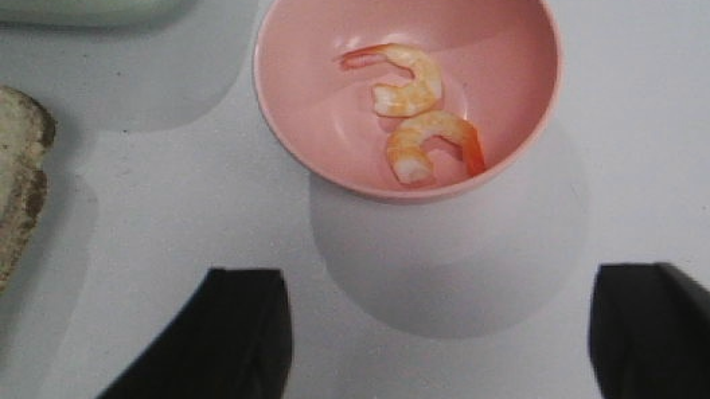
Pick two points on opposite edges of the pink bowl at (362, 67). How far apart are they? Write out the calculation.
Physical size: about 13.2 cm
Edges: (254, 67), (560, 67)
Size in pixels = 560 - 254 = 306 px
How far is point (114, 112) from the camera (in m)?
0.346
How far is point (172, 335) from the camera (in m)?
0.099
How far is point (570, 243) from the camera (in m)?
0.314
